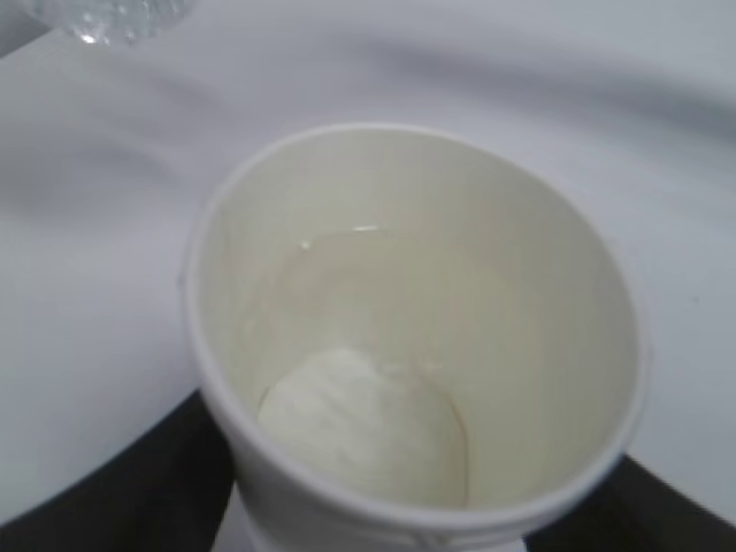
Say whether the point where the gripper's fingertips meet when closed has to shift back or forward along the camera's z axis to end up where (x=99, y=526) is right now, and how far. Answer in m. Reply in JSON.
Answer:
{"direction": "back", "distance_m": 0.052}

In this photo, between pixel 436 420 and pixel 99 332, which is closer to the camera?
pixel 436 420

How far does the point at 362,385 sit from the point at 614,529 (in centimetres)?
7.9

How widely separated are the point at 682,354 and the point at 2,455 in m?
0.259

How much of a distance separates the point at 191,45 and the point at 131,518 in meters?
0.346

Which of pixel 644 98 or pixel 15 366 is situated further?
pixel 644 98

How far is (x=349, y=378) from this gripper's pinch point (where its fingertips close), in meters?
0.026

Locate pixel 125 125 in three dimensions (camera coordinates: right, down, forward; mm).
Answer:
(-131, -71, 307)

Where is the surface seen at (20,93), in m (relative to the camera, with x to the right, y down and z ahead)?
(-0.196, -0.092, 0.322)

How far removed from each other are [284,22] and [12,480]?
0.314 metres

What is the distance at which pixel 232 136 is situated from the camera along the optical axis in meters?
0.305

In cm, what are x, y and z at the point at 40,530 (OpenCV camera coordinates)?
(-3.8, 3.2, 6.7)

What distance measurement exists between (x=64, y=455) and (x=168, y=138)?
170 millimetres

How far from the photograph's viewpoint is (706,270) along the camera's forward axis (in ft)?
0.885

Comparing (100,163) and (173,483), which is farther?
(100,163)

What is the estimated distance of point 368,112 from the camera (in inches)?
12.91

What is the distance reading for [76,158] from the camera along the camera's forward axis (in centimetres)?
28.9

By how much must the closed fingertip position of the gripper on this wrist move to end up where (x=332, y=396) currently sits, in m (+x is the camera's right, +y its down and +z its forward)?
(-0.011, 0.004, 0.023)

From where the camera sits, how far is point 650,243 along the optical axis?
0.279 m

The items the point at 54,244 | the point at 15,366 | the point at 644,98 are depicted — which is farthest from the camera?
the point at 644,98

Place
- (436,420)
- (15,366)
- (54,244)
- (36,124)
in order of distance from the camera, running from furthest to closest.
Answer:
(36,124), (54,244), (15,366), (436,420)

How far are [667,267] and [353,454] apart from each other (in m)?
0.201

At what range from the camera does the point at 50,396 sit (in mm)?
206

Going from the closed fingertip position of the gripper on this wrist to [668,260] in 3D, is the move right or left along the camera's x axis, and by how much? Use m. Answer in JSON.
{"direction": "right", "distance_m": 0.142}

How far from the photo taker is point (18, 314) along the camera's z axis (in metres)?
0.228

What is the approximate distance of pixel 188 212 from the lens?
0.878 feet

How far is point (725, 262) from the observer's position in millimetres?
274
